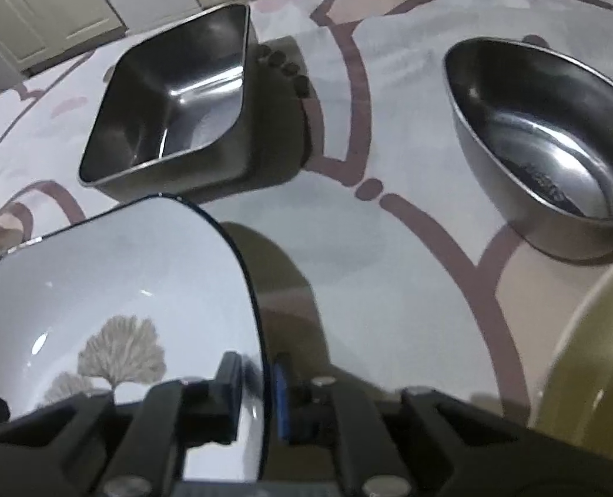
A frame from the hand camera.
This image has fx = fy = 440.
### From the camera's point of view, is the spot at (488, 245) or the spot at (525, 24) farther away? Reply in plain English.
My answer is the spot at (525, 24).

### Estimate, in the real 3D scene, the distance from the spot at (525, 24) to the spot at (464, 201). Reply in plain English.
I get 154 mm.

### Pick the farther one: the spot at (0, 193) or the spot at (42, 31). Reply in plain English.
Looks like the spot at (42, 31).

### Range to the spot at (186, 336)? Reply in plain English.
I'd estimate 176 mm.

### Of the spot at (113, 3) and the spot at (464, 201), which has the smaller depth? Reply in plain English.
The nearer one is the spot at (464, 201).

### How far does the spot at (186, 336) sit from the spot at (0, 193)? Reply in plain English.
About 271 mm.

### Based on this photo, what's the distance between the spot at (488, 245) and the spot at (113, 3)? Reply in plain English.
Just about 2225 mm.

